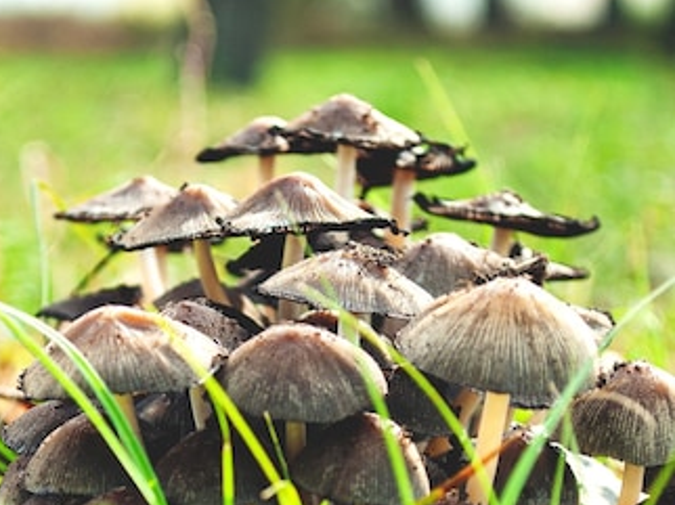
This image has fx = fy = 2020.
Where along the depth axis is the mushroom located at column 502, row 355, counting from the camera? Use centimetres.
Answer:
It's about 41.3 centimetres away.
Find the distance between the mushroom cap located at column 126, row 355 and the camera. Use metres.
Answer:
It's roughly 0.423 metres from the lens.
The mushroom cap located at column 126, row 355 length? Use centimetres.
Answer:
I'd guess 4.1 centimetres.
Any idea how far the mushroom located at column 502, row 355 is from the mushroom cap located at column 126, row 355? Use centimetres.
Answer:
Close to 7.8 centimetres.
